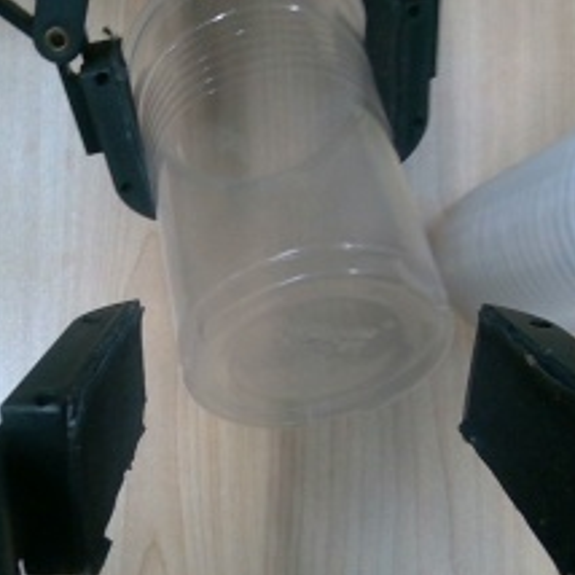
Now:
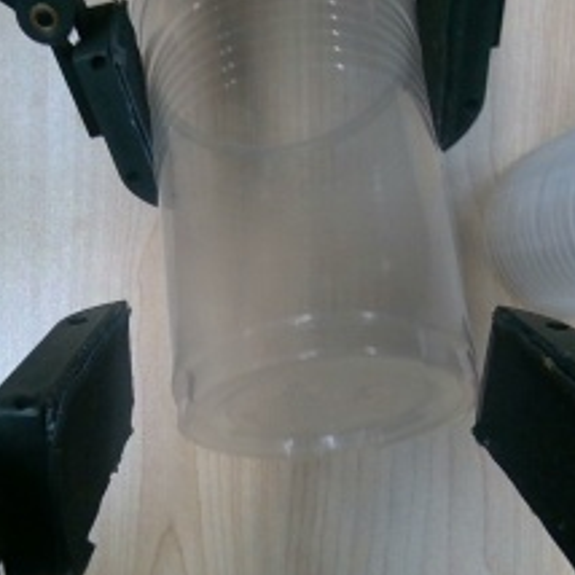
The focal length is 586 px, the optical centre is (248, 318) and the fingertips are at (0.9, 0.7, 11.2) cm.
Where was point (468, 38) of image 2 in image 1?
[412, 65]
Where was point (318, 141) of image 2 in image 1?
[293, 162]
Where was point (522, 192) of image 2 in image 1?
[465, 225]
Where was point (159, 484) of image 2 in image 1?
[144, 500]
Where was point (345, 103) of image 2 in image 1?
[316, 126]
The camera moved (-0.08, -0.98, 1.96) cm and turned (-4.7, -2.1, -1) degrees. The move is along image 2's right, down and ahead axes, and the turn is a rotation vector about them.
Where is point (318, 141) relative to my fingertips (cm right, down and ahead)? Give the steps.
Match in image 1: (293, 162)
Lens distortion: too large to triangulate
Depth by eye: about 9.7 cm
Right of the camera = (x - centre x) * depth / focal length = (318 - 248) * 9.7 / 586 = 1.2 cm
Down from the camera = (y - centre y) * depth / focal length = (141 - 318) * 9.7 / 586 = -2.9 cm
From the fingertips = (right, down, depth) - fingertips = (1.2, -2.9, 9.7) - (0.9, 0.7, 11.2) = (0.3, -3.6, -1.5) cm
Between the fingers? no
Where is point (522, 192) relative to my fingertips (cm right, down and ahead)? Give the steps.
Match in image 1: (465, 225)
Lens distortion: small
Without the rotation = (465, 225) rotated by (4.7, 2.1, 1) degrees = (496, 177)
Disparity in x = 496 - 522 = -26 px
Pixels from centre = 496 - 248 = 248 px
Depth = (focal length * move right - pixels from centre * move ahead) / disparity = (586 * (-0.08) - 248 * 1.96) / (-26) = (-46.88 - 486.08) / (-26) = -532.96 / (-26) = 20.5 cm
Right of the camera = (x - centre x) * depth / focal length = (522 - 248) * 20.5 / 586 = 9.6 cm
Down from the camera = (y - centre y) * depth / focal length = (192 - 318) * 20.5 / 586 = -4.4 cm
From the fingertips = (right, down, depth) - fingertips = (9.6, -4.4, 20.5) - (0.9, 0.7, 11.2) = (8.7, -5.1, 9.3) cm
Between the fingers? no
